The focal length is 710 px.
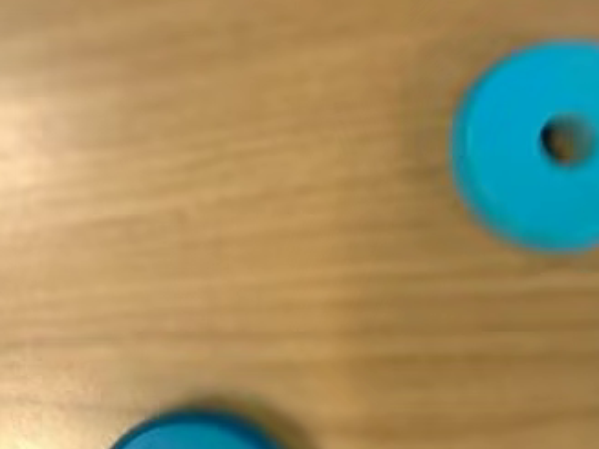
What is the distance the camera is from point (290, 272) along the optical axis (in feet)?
0.75

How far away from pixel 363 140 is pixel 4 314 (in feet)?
0.43

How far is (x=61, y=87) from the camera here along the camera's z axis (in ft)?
0.79

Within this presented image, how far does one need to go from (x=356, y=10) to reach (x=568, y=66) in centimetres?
6.9

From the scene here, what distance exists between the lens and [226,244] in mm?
230

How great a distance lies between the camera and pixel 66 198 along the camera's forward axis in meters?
0.23

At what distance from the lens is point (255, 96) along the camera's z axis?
23.8 centimetres

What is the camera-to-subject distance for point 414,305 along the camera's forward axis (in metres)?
0.23

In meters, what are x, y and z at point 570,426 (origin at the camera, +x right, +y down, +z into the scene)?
(0.084, 0.062, 0.217)

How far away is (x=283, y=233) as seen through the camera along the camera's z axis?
230 millimetres

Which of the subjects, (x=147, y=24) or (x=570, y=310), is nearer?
(x=570, y=310)

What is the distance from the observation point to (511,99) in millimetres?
215

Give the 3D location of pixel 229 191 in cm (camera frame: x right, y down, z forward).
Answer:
(-2.3, -1.0, 23.3)

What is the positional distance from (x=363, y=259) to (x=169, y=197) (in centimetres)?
6.6

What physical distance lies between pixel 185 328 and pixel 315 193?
6.0cm

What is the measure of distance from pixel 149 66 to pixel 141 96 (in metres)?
0.01

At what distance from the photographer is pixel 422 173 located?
23.2 centimetres

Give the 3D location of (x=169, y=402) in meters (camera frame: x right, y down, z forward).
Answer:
(-0.042, 0.057, 0.223)

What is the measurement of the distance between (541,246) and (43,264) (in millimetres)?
158

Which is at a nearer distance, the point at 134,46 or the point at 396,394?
the point at 396,394
